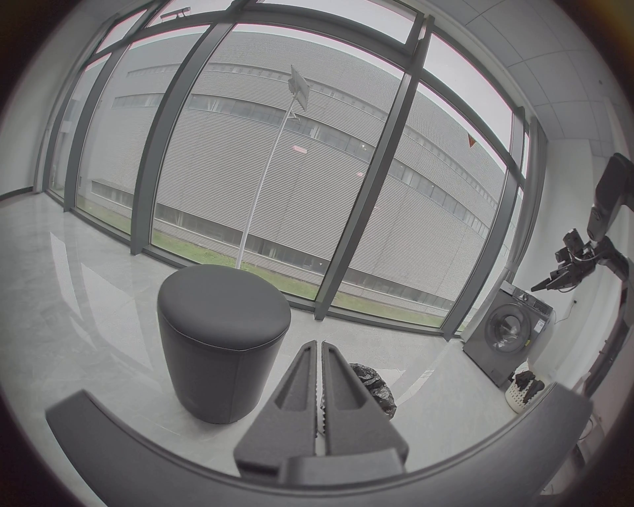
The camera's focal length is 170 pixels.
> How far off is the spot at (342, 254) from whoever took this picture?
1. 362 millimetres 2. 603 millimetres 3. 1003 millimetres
3. 1003 millimetres
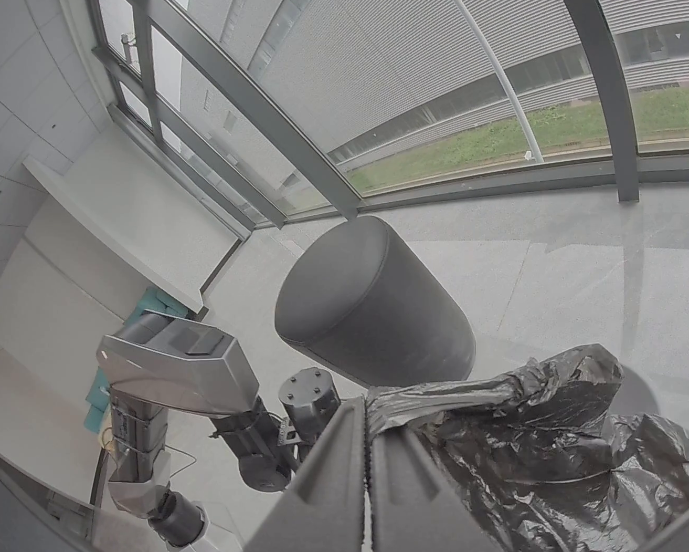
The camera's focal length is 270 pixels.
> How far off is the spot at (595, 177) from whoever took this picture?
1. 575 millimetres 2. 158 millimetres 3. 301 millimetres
1. 575 millimetres
